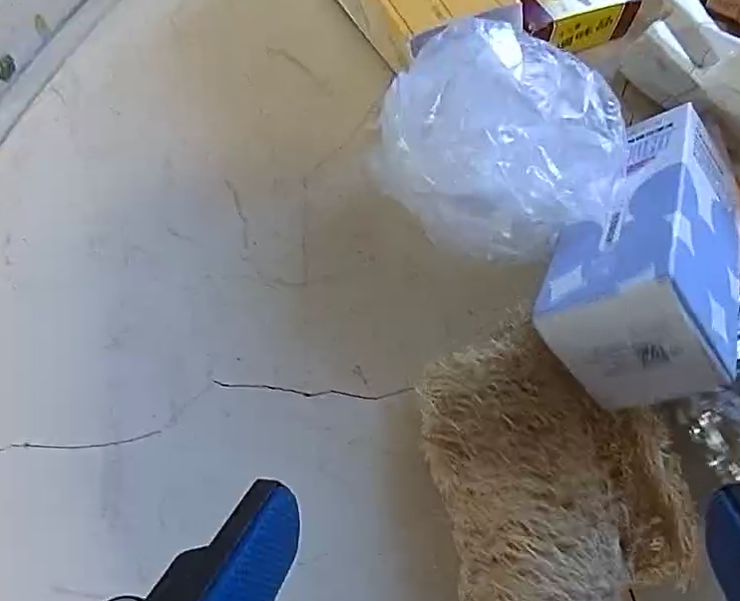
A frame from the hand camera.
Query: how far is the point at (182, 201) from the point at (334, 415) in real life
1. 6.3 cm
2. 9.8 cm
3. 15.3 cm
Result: 2
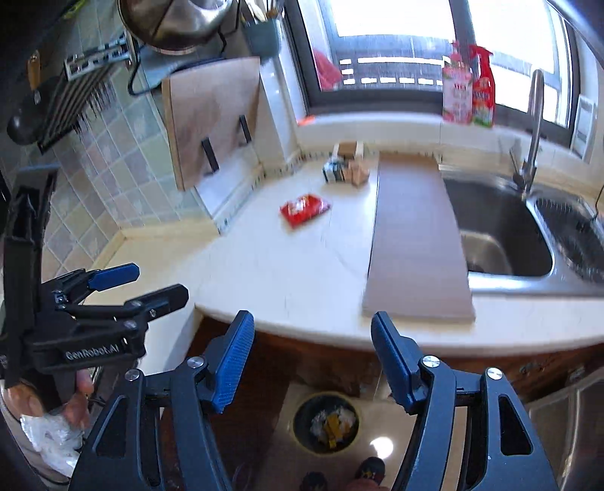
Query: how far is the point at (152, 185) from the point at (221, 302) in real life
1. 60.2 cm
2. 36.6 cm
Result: 2
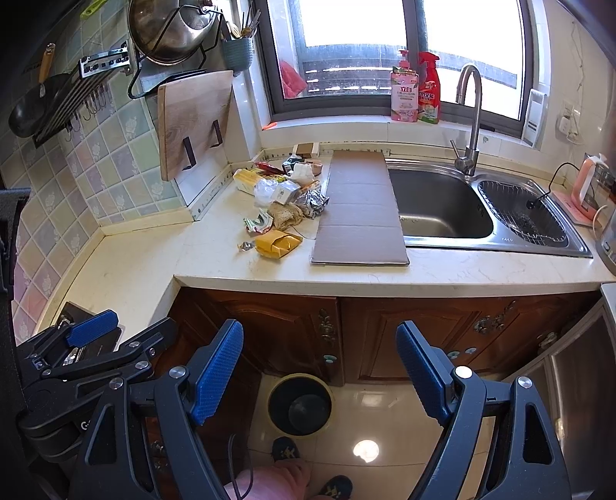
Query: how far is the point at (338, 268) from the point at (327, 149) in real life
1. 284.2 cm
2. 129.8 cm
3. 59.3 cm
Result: 3
